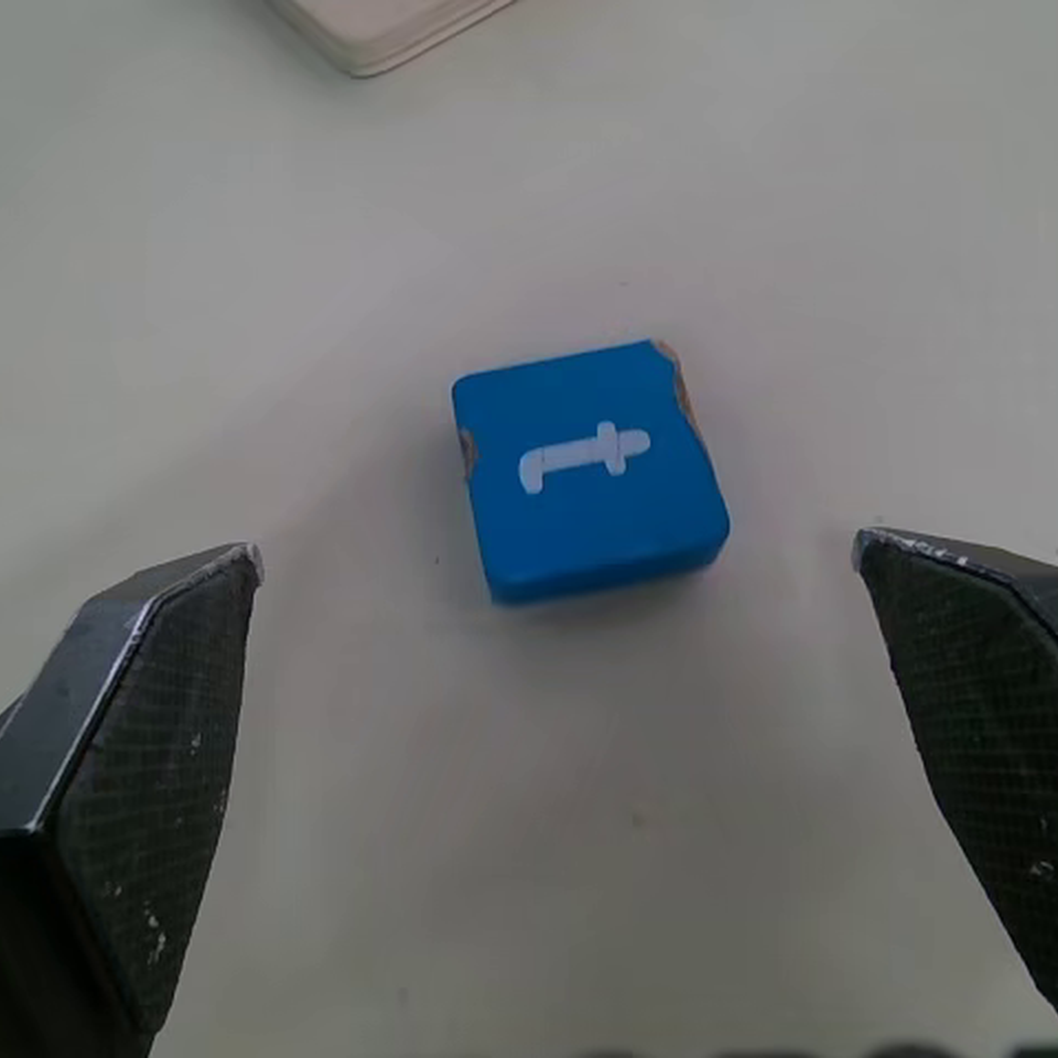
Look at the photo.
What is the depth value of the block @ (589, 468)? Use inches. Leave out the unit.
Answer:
4.2
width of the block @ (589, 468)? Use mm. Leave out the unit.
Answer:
29
